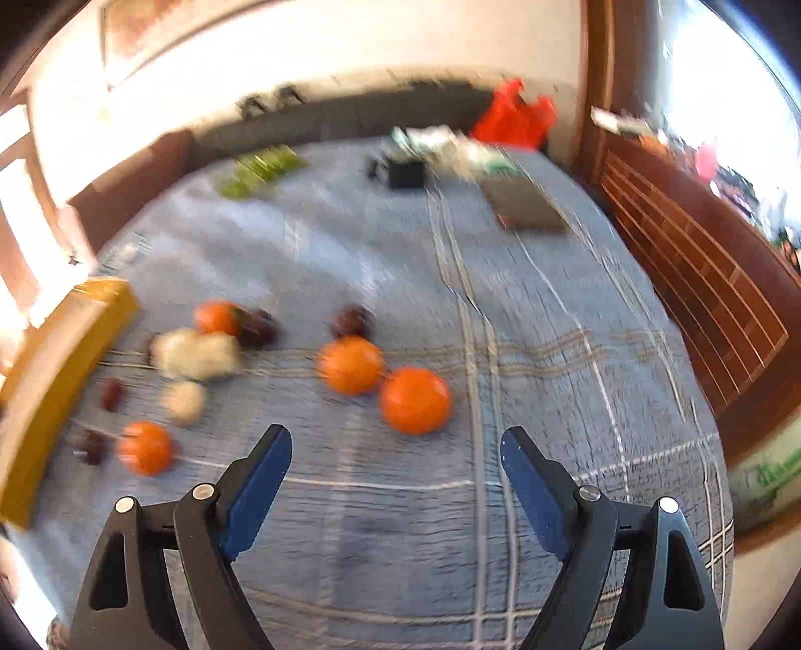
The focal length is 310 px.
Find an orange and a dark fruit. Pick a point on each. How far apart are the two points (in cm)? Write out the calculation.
Orange: at (415, 398), depth ≈ 15.2 cm
Dark fruit: at (354, 321), depth ≈ 20.1 cm
Offset across the image ≈ 5.6 cm
Depth offset = 20.1 − 15.2 = 4.9 cm
Straight-line distance = √(offset across the image² + depth offset²) = √(5.6² + 4.9²) = 7.4 cm
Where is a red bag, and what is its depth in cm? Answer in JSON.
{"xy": [515, 123], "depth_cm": 81.7}
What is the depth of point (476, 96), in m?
1.06
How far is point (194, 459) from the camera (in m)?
0.16
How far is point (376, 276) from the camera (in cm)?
25.0
